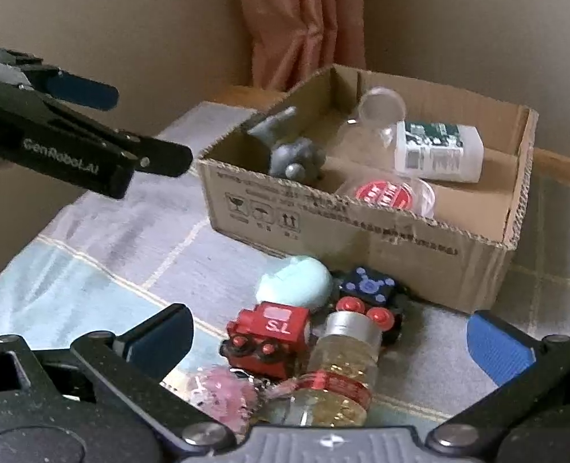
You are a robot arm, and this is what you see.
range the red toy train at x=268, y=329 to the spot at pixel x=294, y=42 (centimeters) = 65
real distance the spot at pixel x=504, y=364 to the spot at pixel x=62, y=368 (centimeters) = 11
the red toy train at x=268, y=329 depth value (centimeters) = 27
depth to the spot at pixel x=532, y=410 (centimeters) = 6
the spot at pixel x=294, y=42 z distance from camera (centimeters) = 77
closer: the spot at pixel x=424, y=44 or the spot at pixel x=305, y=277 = spot at pixel x=305, y=277
